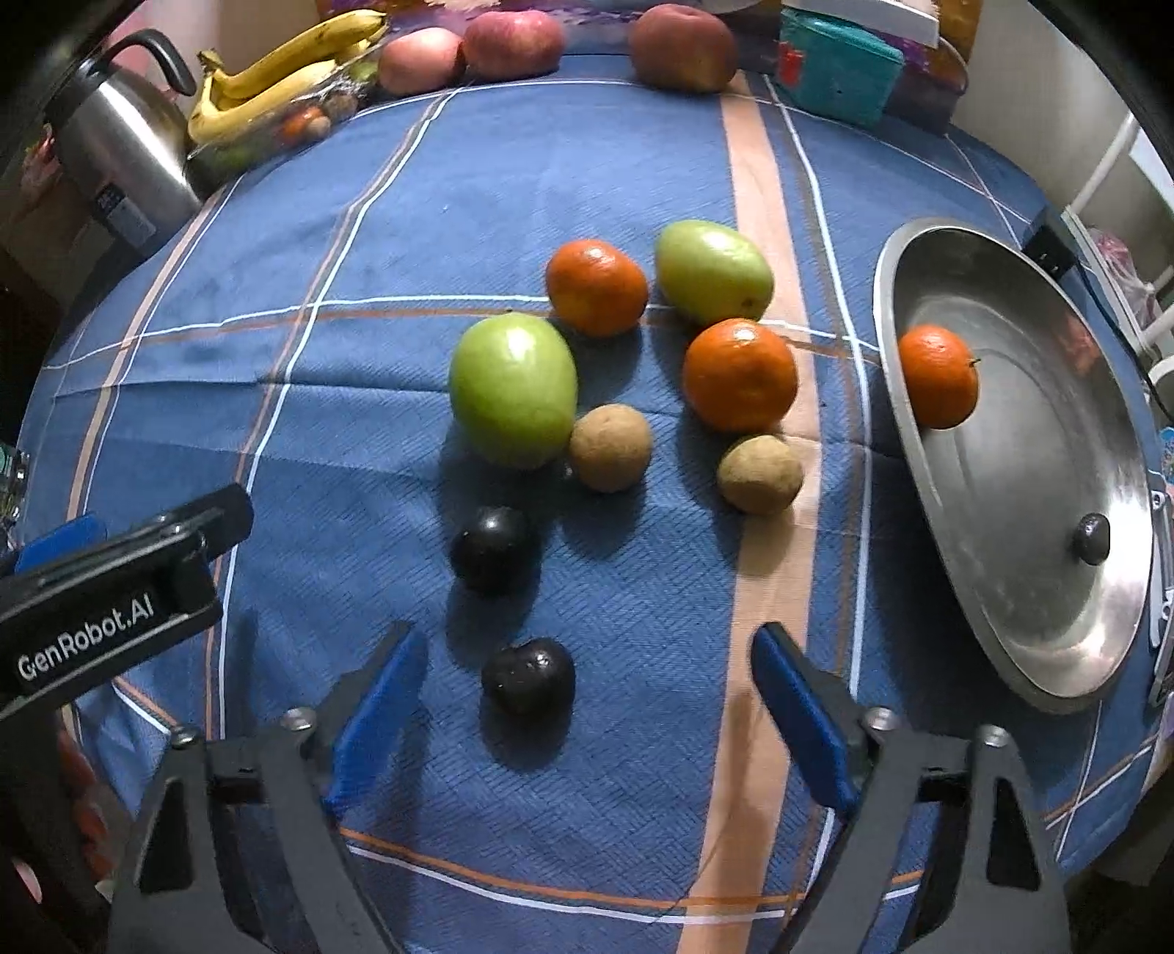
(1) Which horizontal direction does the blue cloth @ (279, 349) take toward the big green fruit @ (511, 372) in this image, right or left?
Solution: right
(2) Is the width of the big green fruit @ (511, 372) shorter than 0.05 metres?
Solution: yep
